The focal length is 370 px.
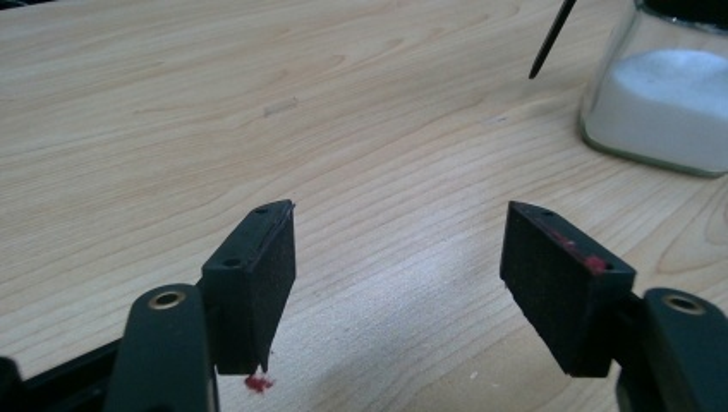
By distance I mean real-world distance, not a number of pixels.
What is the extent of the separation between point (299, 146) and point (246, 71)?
0.094 metres

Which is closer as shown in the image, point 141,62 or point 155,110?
point 155,110

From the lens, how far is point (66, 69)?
26.4 centimetres

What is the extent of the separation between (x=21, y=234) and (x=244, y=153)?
10.5cm

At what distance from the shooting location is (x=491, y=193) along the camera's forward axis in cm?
17.6

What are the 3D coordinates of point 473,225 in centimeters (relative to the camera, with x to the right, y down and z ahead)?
(4.8, 0.8, 16.4)

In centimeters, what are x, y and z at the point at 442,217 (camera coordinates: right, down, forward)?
(3.5, 0.5, 16.7)

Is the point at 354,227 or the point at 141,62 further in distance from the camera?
the point at 141,62

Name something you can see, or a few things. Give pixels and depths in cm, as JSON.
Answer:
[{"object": "jar", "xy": [661, 103], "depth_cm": 16.3}]

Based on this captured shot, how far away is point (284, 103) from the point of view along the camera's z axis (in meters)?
0.229

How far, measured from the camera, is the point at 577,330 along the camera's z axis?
0.229ft

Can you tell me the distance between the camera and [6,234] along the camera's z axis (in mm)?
167

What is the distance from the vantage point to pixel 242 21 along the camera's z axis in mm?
310

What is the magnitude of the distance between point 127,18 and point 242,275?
0.357m

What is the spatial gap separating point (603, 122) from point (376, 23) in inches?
7.60

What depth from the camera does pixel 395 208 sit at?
17.1 centimetres

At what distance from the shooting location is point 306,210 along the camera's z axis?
0.172 meters

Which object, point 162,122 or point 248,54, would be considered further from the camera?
point 248,54
